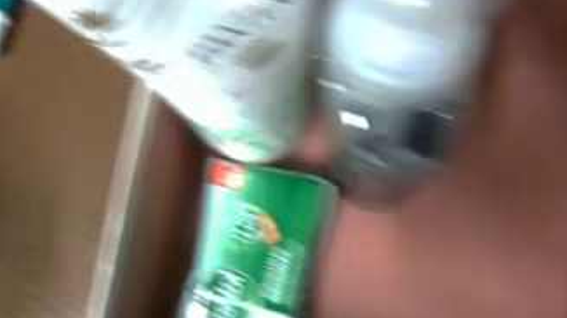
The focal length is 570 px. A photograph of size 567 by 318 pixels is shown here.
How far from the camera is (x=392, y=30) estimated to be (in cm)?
15.5

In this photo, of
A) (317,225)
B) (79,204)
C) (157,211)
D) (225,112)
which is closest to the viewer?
(225,112)

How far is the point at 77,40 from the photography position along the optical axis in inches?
12.00

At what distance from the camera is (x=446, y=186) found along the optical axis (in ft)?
0.915

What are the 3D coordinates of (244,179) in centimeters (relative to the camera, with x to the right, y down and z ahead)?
(-1.8, 1.0, 25.3)

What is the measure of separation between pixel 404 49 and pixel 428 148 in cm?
4.2

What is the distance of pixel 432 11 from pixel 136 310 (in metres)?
0.167

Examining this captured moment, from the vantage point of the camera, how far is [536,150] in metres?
0.280

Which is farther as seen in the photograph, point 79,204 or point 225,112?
point 79,204

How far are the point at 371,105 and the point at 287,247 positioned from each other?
0.097 m

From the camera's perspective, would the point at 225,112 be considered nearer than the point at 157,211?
Yes

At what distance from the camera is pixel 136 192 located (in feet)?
0.660

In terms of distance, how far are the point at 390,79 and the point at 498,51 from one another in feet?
0.497

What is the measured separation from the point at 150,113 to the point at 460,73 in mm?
104

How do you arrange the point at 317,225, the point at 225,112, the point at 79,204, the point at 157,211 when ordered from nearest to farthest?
the point at 225,112 < the point at 157,211 < the point at 317,225 < the point at 79,204

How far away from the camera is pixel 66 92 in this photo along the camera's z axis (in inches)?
11.78

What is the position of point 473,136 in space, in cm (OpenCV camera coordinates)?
(9.2, -1.1, 28.3)

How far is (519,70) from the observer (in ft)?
0.947

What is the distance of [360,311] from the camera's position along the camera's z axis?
0.269 metres

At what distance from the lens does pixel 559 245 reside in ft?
0.888

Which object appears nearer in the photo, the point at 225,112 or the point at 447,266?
the point at 225,112

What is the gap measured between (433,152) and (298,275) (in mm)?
92

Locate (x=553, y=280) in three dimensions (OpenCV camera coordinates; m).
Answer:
(0.125, 0.057, 0.268)
